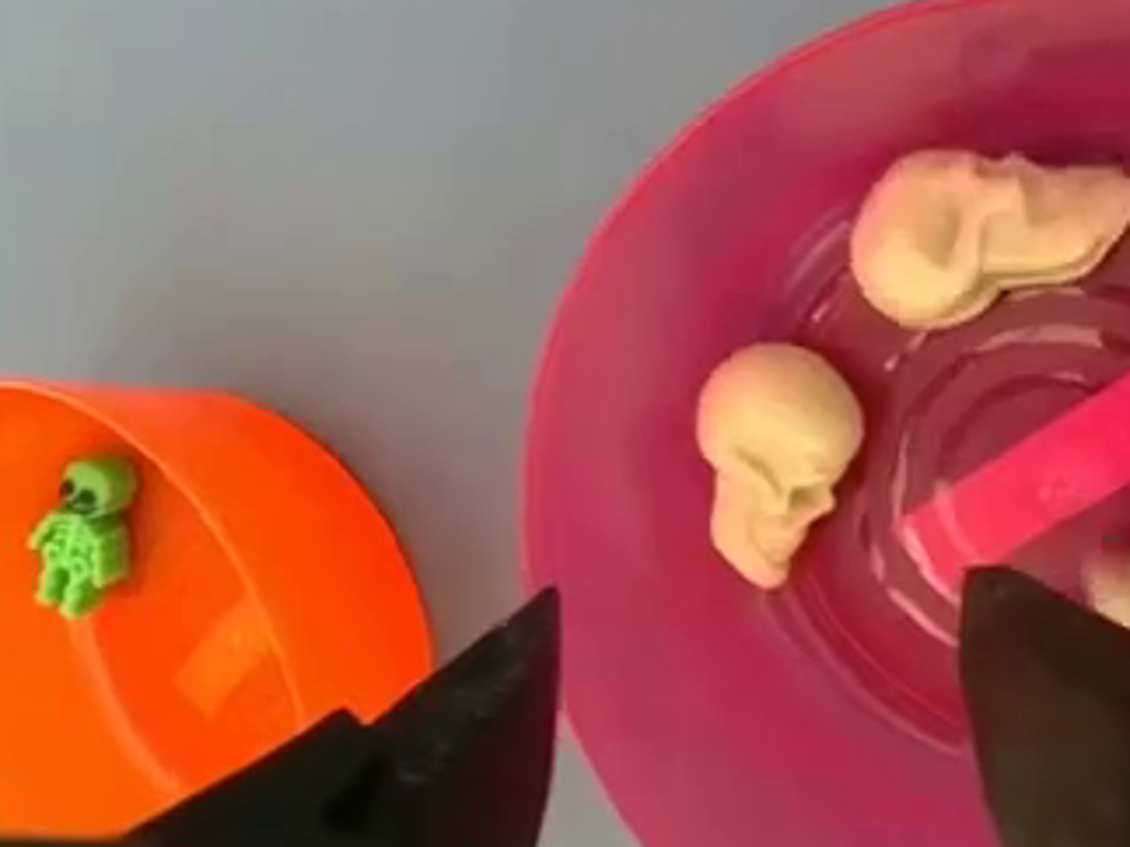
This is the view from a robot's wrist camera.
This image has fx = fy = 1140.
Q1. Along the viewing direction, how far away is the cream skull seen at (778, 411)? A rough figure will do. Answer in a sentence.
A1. It's about 15 cm away.

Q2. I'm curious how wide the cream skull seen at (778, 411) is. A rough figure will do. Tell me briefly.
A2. About 2 cm across.

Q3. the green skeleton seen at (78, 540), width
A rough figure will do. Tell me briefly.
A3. Around 2 cm across.

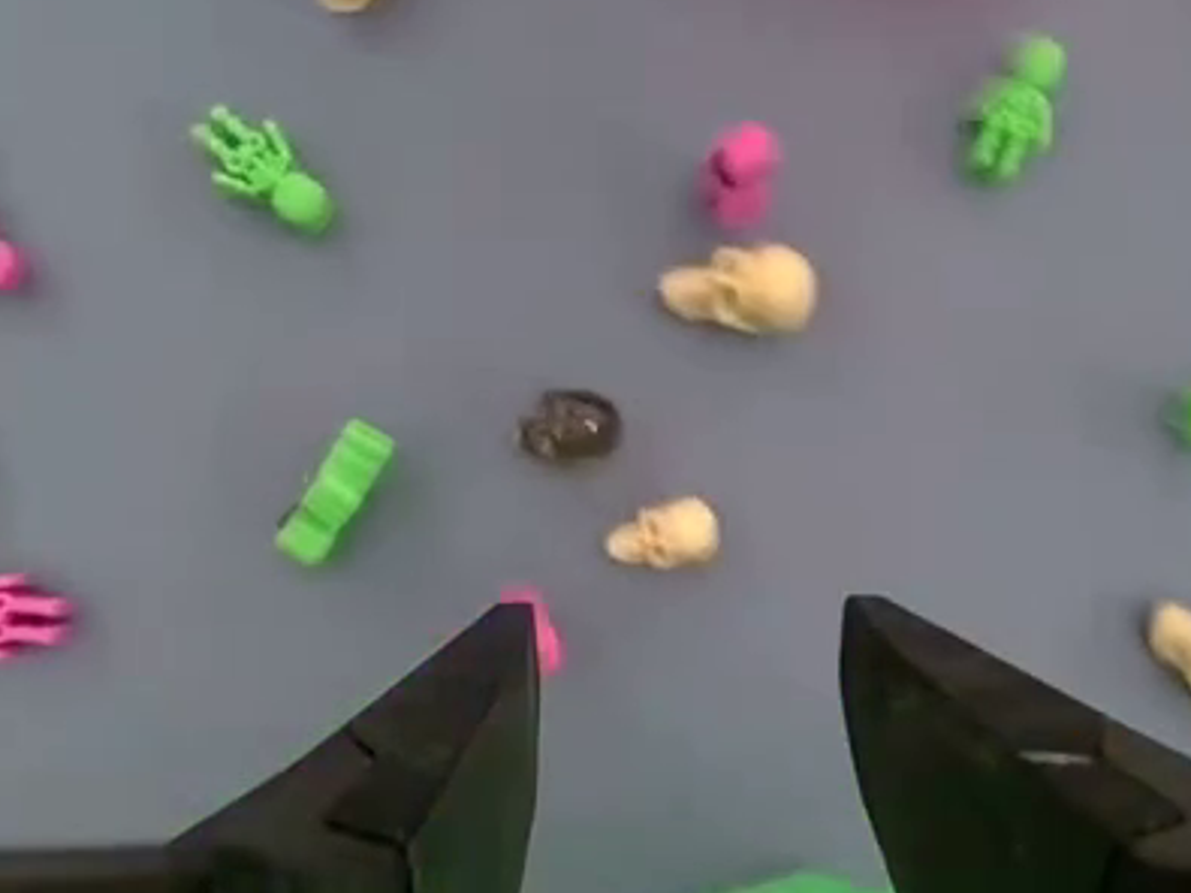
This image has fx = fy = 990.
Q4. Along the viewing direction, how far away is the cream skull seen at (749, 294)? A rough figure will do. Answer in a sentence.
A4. It's about 22 cm away.

